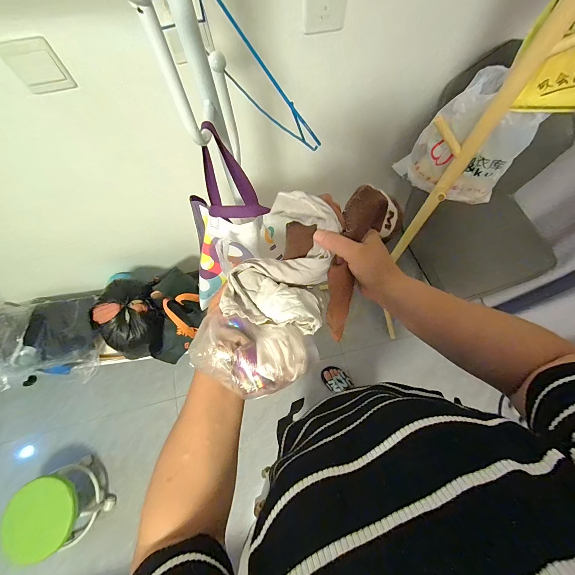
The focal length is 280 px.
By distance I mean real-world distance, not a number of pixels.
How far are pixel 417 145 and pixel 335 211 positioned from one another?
50.5 cm

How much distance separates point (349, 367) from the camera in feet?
4.277

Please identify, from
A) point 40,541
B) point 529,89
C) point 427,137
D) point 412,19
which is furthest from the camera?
point 40,541

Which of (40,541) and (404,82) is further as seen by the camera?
(40,541)

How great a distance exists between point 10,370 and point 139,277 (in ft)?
1.988

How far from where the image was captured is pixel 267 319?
33.4 cm

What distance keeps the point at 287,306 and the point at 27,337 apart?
4.678 ft

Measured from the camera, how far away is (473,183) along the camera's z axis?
0.665 meters

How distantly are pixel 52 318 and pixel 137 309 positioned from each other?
479mm

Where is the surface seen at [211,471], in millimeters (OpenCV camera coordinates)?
(-81, 195, 304)

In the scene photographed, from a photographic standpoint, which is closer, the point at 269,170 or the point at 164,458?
the point at 164,458

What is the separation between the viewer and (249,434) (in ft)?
4.168

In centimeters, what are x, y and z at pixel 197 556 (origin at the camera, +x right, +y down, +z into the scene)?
(-7.9, 23.6, 25.2)

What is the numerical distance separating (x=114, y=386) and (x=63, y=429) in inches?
9.86

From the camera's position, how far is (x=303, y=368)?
13.71 inches

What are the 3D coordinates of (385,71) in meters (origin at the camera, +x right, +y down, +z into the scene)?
(0.303, -0.666, 0.864)

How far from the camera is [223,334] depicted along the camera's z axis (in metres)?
0.324

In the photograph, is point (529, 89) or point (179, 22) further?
point (529, 89)

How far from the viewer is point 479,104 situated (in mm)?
515

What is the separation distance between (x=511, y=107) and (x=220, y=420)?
0.686 m

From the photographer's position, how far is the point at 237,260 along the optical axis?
547 millimetres

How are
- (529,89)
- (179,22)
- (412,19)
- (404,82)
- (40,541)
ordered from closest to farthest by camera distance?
(179,22), (529,89), (412,19), (404,82), (40,541)

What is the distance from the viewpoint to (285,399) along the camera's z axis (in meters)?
1.288
